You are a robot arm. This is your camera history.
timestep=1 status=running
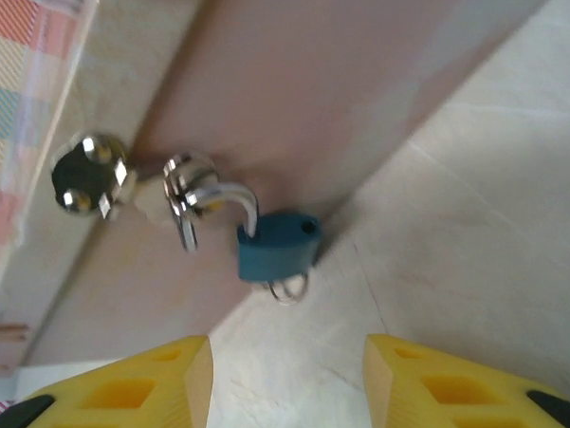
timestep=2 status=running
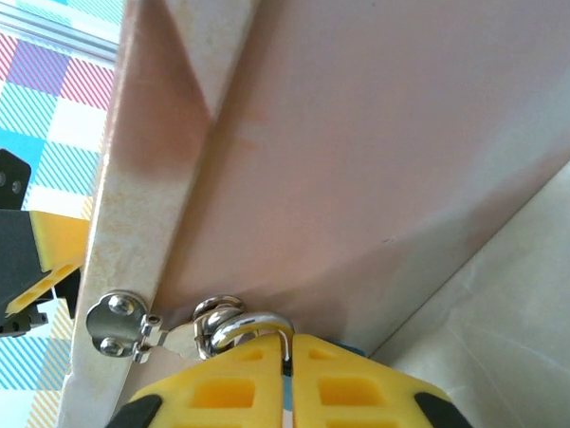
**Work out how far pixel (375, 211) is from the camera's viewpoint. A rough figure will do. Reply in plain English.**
It's 8 centimeters away.

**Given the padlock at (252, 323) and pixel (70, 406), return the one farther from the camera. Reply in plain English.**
Looks like pixel (70, 406).

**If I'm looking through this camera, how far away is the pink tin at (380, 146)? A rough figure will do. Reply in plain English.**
Close to 7 centimeters.

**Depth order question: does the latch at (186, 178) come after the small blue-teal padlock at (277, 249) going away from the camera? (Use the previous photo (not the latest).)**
No.

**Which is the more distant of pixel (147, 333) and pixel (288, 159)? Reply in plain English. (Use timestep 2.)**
Pixel (147, 333) is further.

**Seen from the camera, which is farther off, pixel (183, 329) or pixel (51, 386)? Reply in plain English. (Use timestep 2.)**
I think pixel (51, 386).

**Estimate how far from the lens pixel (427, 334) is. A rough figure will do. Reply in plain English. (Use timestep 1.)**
About 10 centimeters from the camera.

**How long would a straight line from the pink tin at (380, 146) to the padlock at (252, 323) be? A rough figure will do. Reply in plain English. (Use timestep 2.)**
Just about 5 centimeters.

